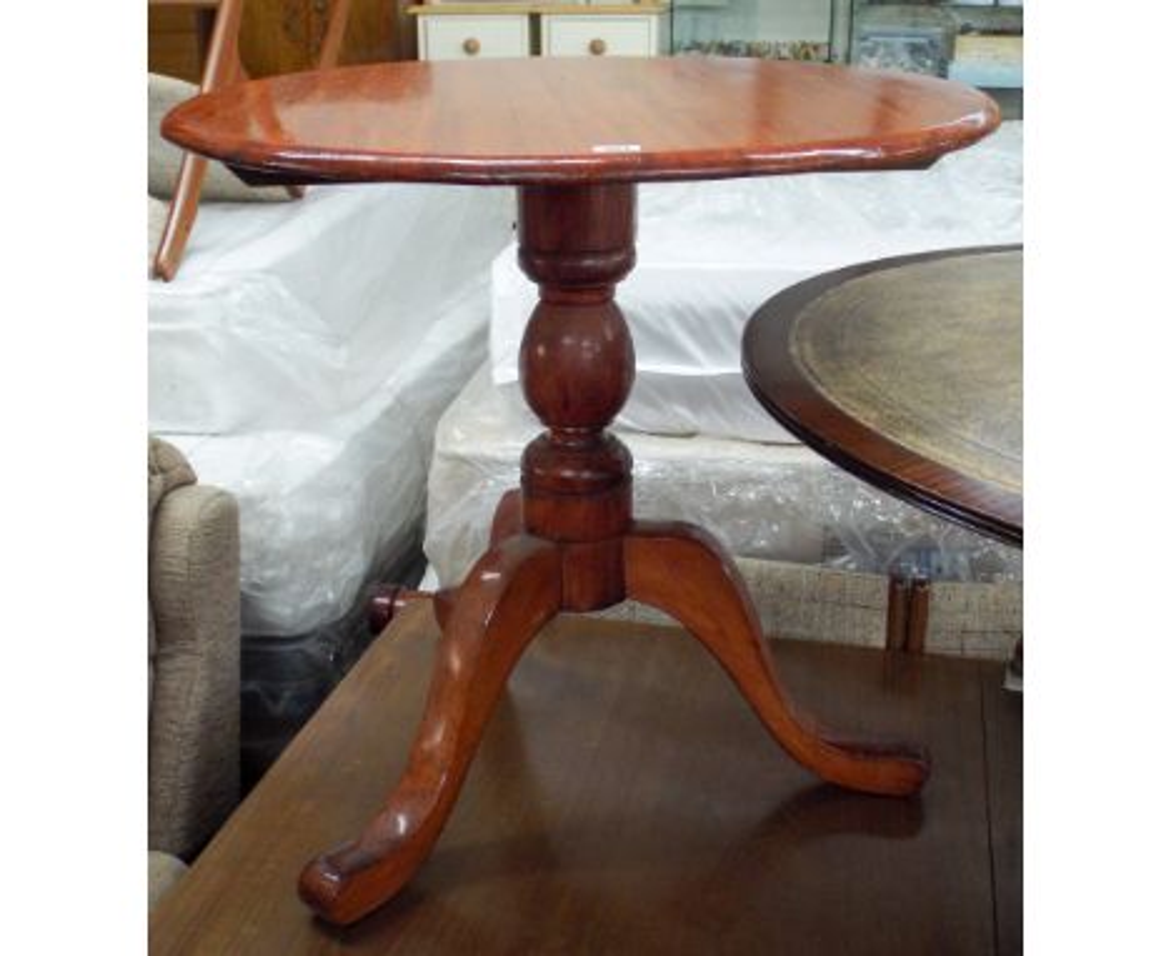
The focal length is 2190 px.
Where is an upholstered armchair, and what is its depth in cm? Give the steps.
Location: (193, 664)
Opposite edges: (153, 899), (183, 459)
Apparent size = √((183 − 153)² + (899 − 459)²) = 441 px
Real size ≈ 50.0 cm
Distance from the camera = focal length × real size / apparent size = 2190 × 50.0 / 441 = 248.3 cm
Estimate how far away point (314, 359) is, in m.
3.196
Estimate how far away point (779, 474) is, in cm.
267.4
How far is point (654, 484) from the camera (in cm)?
272.2
